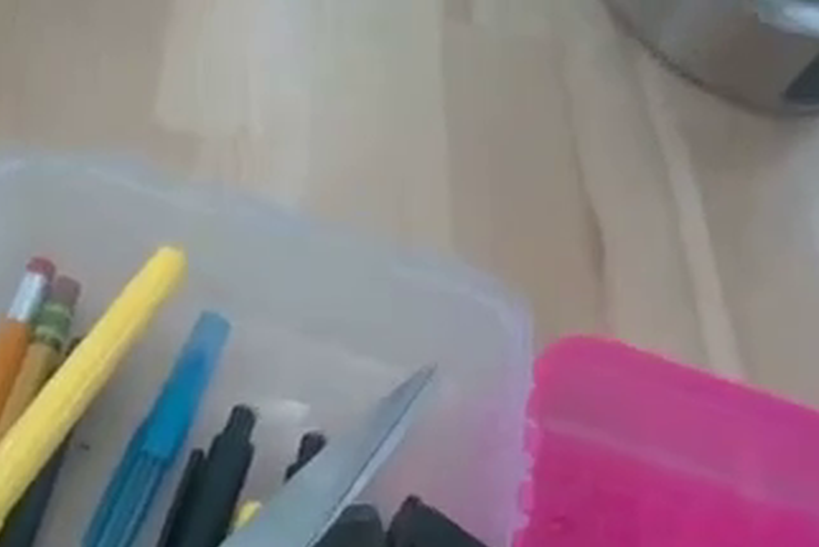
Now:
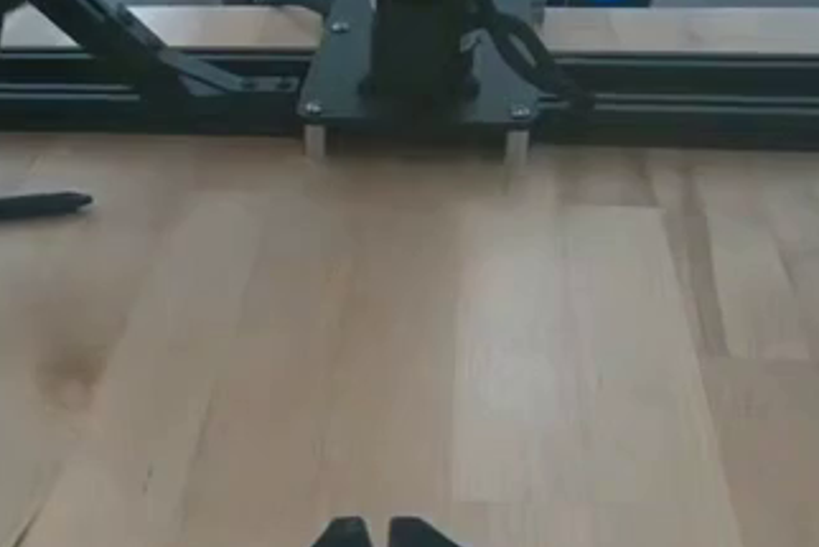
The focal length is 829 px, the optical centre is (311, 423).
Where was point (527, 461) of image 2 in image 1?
[247, 98]
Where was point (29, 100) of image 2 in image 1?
out of view
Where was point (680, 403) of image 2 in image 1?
[416, 63]
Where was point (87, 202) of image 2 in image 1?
out of view
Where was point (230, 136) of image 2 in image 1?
out of view
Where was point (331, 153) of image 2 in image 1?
out of view
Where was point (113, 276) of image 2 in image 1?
out of view
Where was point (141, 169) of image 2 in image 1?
out of view
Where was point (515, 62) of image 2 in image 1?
out of view
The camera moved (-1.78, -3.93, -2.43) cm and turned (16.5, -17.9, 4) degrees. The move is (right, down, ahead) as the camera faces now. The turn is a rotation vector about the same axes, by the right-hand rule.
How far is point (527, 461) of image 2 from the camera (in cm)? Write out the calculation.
Same point in image 1: (247, 98)
Lens distortion: small
With the camera's turn undone = (247, 98) rotated by (-16.5, 17.9, -4) degrees = (493, 345)
Parallax in y = 345 - 461 = -116 px
Pixels from centre = 345 - 423 = -78 px
Depth = (focal length × move down - pixels from centre × move ahead) / parallax = (829 × (-3.93) - (-78) × (-2.43)) / (-116) = (-3257.97 - 189.54) / (-116) = -3447.51 / (-116) = 29.7 cm
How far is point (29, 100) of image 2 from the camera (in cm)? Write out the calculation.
Same point in image 1: out of view, so can't triangulate
Estimated depth ≈ 47.8 cm
